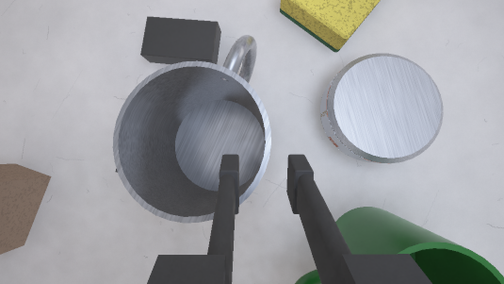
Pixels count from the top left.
With respect to the gripper, is the mug at (192, 135) located on the left or on the right? Answer in a sentence. -> Relative to the gripper, the mug at (192, 135) is on the left.
What's the z-distance of the mug at (444, 268) from the camera, in cm? Answer in a sentence. -> From where the picture was taken, the mug at (444, 268) is about 17.8 cm away.
What depth does the camera see the mug at (192, 135) at, in cm? Answer in a sentence. -> The distance between the camera and the mug at (192, 135) comes out to 24.1 cm.
Is the box at (180, 41) left or right of the robot hand? Answer in a sentence. -> To grasp the box at (180, 41), the jaws have to slide left.
how far ahead along the gripper direction is the box at (180, 41)
I need it in cm. Answer in a sentence. -> The along-axis distance from the fingertips to the box at (180, 41) works out to 12.0 cm.
